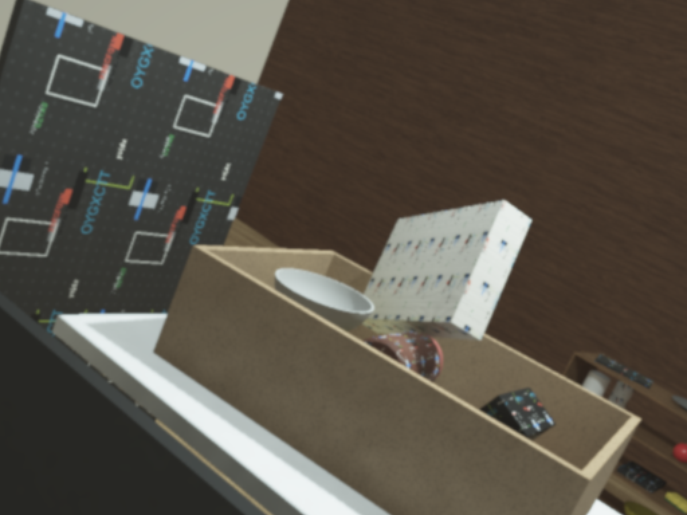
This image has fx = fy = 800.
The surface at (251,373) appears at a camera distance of 1.07 metres.
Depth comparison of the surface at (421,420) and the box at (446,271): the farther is the box at (446,271).
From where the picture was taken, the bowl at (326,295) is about 1.23 metres away.
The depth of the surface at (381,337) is 1.06 metres.
